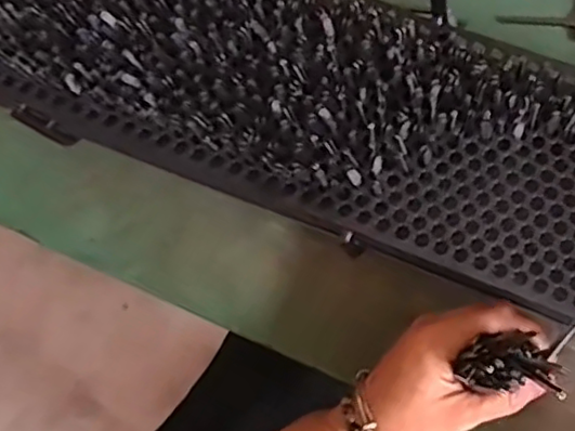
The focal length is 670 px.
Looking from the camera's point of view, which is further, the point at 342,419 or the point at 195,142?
the point at 195,142

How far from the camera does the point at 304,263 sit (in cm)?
44.2

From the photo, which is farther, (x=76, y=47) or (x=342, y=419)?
(x=76, y=47)

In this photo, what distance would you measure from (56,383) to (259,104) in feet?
2.949

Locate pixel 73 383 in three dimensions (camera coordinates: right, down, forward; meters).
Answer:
(-0.313, 0.259, 1.172)

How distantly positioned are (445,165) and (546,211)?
2.52 inches

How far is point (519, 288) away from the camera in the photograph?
34.7 cm

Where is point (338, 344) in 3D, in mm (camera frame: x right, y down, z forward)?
(35, 81, 428)

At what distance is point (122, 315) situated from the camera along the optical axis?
115.7cm

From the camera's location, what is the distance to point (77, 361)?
3.823 feet

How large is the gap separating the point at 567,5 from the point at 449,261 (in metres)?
0.226

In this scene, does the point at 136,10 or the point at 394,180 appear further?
the point at 136,10

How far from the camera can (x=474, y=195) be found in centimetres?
36.9

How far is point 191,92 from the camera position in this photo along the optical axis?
41.2 cm

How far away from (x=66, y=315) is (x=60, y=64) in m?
0.781

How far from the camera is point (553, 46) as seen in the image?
441 mm

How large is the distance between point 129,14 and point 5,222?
17.9 cm

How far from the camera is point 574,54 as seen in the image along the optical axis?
17.18 inches

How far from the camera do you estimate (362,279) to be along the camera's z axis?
1.417ft

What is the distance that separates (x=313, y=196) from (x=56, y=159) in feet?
0.699

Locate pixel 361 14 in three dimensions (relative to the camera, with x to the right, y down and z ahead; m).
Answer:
(0.045, -0.120, 0.395)
